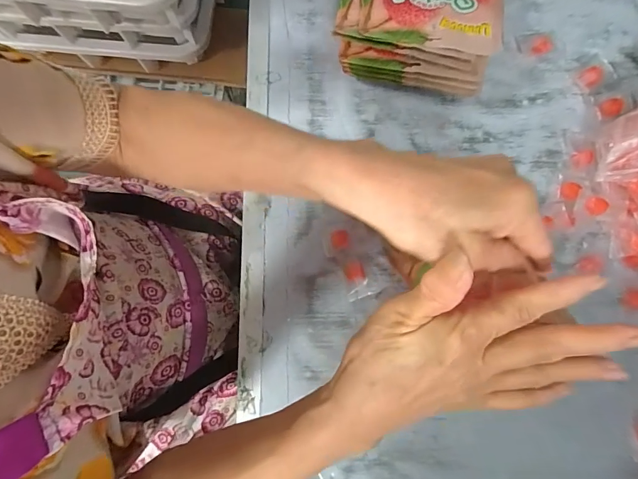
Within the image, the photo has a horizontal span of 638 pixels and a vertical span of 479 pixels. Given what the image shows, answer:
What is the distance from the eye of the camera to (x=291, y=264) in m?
0.402

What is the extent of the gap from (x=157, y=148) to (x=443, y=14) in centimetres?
34.1

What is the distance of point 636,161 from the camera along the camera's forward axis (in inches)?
14.31

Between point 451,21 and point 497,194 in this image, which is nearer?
point 497,194

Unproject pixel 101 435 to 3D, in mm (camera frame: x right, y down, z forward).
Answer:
(-149, 135, 248)

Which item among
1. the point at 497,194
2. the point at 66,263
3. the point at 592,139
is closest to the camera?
the point at 497,194

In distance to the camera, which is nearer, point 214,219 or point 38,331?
point 38,331

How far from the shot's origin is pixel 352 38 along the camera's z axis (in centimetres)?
39.4

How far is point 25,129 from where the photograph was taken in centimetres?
20.4

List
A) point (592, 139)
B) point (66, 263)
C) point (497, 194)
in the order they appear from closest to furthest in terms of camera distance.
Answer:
point (497, 194) < point (66, 263) < point (592, 139)

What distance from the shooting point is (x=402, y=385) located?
20.8cm

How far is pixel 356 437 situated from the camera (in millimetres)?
220

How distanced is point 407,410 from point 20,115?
0.912 ft

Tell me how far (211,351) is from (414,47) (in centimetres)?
40.7

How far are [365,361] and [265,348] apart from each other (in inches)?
7.83

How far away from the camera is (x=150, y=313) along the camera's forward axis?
33.9 cm

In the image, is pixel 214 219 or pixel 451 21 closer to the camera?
pixel 451 21

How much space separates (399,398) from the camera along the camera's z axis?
212 millimetres

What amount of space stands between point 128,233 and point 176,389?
0.544 feet

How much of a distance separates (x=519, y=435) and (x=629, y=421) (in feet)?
0.371

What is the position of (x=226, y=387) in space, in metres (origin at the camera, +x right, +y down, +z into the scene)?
(-0.109, 0.174, 0.425)

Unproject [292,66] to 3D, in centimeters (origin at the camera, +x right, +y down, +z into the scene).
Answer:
(-3.3, -21.1, 44.1)

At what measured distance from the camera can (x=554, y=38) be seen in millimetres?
449
